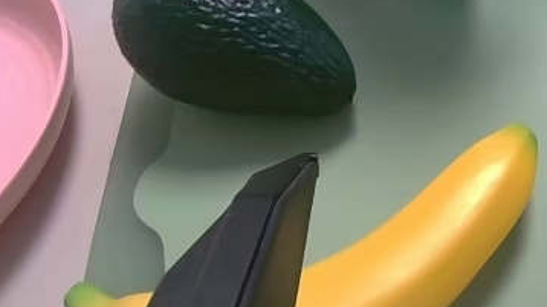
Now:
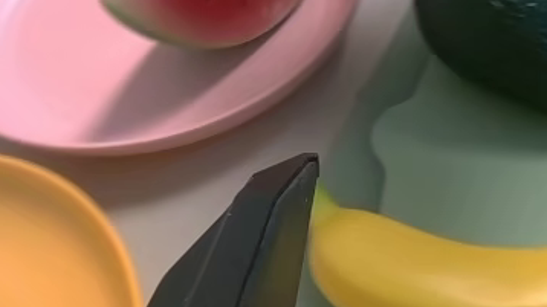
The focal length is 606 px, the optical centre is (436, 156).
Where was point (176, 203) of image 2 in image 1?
out of view
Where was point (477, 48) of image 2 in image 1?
[204, 76]
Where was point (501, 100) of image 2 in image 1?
[261, 117]
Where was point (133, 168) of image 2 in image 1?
out of view
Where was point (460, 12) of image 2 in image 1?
[171, 46]
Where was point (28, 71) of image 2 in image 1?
out of view
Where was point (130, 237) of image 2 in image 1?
out of view
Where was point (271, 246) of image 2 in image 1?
on the gripper
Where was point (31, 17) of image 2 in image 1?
out of view
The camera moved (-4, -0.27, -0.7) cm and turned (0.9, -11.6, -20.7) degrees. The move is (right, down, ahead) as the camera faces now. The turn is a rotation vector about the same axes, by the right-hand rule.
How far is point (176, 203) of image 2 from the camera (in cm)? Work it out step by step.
In image 1: out of view, so can't triangulate
Estimated depth ≈ 24.1 cm
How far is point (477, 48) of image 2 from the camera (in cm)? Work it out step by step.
In image 1: (204, 76)
Lens distortion: small
With the camera's turn undone = (204, 76) rotated by (-0.9, 11.6, 20.7) degrees = (373, 37)
Disparity in x = 373 - 477 = -104 px
Pixels from centre = 373 - 436 = -63 px
Depth = (focal length * move right - pixels from centre * move ahead) / disparity = (606 * (-4) - (-63) * (-0.7)) / (-104) = (-2424 - 44.1) / (-104) = -2468.1 / (-104) = 23.7 cm
